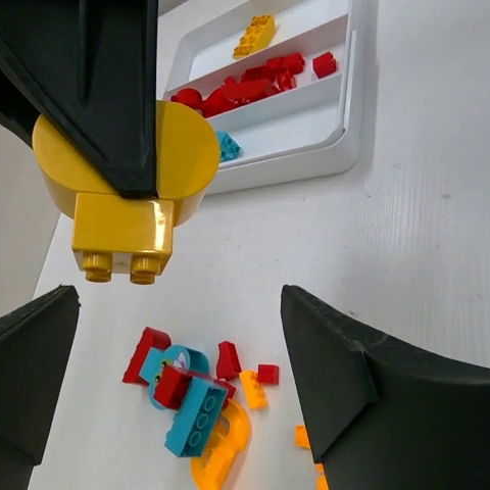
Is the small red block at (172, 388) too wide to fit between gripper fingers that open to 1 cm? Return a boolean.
true
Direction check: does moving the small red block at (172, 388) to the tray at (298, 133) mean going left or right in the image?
right
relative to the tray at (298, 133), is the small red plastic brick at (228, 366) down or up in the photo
down
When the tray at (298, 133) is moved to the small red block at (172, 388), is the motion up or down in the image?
down
